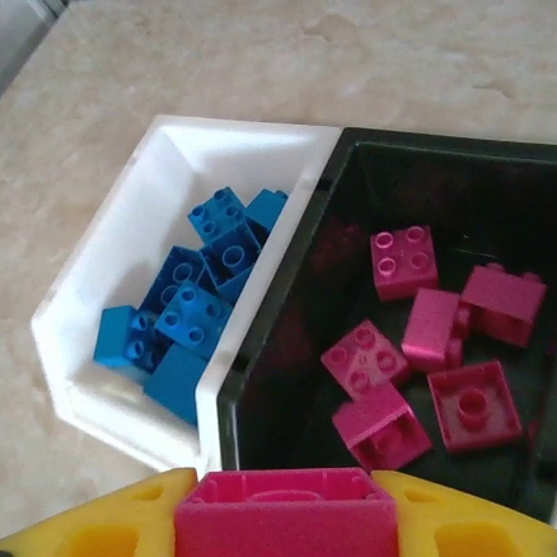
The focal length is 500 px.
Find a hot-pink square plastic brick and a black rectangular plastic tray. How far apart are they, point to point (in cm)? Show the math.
Hot-pink square plastic brick: pixel (286, 532), depth ~ 6.4 cm
Black rectangular plastic tray: pixel (474, 153), depth ~ 20.5 cm
Gap in the image plane ~ 12.4 cm
Depth gap = 20.5 - 6.4 = 14.1 cm
Total distance = sqrt(gap in the image plane**2 + depth gap**2) = sqrt(12.4**2 + 14.1**2) = 18.8 cm
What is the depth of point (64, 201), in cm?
42.3
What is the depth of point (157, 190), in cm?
29.1
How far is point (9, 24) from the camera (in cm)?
59.6
